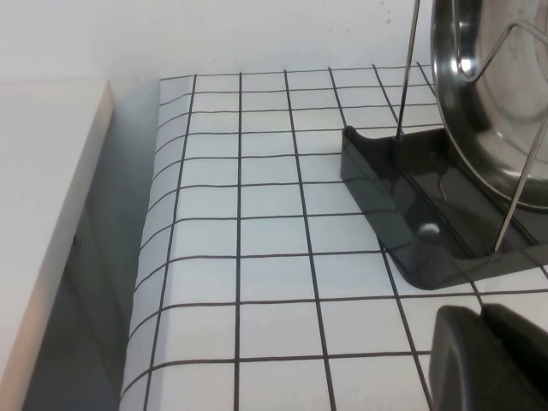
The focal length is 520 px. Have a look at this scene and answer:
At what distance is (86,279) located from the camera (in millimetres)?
736

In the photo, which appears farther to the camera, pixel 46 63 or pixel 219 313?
pixel 46 63

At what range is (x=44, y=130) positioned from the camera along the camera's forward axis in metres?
0.541

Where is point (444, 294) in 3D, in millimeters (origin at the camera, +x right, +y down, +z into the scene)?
(120, 56, 358)

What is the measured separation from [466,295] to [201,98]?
371 millimetres

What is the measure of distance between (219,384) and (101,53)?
1.480 ft

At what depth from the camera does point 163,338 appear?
1.120 feet

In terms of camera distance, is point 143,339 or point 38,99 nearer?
point 143,339

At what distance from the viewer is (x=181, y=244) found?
407mm

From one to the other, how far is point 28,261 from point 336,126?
12.40 inches

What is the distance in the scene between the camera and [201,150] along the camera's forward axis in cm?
50.9

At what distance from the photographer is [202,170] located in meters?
0.481

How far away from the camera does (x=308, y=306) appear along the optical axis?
353 millimetres

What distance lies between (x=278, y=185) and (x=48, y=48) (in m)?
0.343

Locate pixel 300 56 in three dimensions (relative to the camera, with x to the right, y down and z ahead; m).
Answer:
(0.037, -0.192, 0.635)

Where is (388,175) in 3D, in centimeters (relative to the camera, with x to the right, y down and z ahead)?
(10.5, -3.3, 46.2)

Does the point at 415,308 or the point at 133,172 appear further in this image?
the point at 133,172

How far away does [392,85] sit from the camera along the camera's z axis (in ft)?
1.993

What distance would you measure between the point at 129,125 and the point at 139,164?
0.061 meters

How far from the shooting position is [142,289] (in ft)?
1.274

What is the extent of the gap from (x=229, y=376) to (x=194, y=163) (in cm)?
23.5
